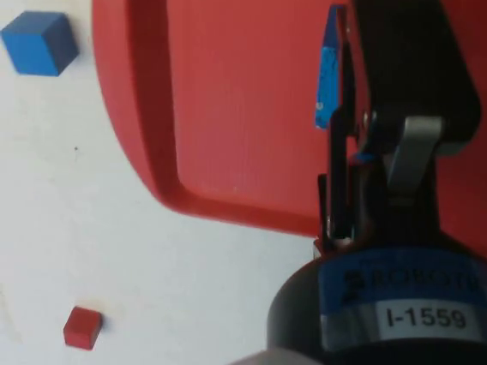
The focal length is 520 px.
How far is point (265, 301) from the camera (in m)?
0.49
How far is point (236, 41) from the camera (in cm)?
31.4
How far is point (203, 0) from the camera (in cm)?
30.1
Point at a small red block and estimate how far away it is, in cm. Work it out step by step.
Pixel: (82, 326)
Edges: (66, 324), (98, 332)
Size in pixels = √((98 - 66)² + (332 - 324)²) = 33 px
Physical size ≈ 3.2 cm
Distance from the camera = focal length × physical size / size in pixels = 520 × 3.2 / 33 = 50.4 cm
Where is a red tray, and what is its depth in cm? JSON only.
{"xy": [208, 38], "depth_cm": 31.6}
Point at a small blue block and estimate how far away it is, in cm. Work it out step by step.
Pixel: (39, 38)
Edges: (28, 11), (53, 76)
Size in pixels = √((53 - 28)² + (76 - 11)²) = 70 px
Physical size ≈ 4.3 cm
Distance from the camera = focal length × physical size / size in pixels = 520 × 4.3 / 70 = 31.9 cm
